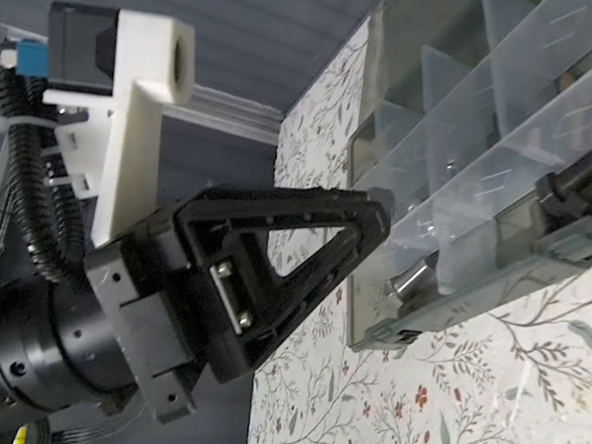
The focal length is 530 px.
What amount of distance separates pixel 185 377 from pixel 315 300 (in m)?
0.056

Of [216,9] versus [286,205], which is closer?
[286,205]

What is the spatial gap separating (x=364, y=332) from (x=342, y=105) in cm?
33.3

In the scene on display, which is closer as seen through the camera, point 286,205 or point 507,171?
point 286,205

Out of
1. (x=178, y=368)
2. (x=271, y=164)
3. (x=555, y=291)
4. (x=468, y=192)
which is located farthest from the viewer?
(x=271, y=164)

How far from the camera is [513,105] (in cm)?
29.7

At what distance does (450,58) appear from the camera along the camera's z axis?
0.403 meters

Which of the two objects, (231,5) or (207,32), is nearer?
(231,5)

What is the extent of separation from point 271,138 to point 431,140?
2.243 feet

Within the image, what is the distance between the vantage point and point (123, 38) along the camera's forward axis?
0.216 metres

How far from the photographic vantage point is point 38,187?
22.7cm

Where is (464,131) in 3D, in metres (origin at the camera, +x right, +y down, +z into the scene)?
(0.126, -0.064, 0.378)

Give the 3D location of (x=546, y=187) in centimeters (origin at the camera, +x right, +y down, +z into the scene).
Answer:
(14.7, -1.9, 28.8)

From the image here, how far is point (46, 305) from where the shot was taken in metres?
0.233

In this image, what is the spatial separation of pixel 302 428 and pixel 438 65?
1.395 ft

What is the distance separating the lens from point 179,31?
225 mm

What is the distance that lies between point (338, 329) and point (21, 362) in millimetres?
392

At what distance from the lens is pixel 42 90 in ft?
0.758

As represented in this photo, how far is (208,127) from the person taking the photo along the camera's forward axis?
0.999m

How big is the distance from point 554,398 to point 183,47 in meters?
0.264

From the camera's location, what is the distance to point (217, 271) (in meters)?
0.215

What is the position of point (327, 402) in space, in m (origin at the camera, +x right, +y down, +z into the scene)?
(0.039, 0.181, 0.583)

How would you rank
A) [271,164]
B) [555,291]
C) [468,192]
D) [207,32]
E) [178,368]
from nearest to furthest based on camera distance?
[178,368]
[555,291]
[468,192]
[207,32]
[271,164]
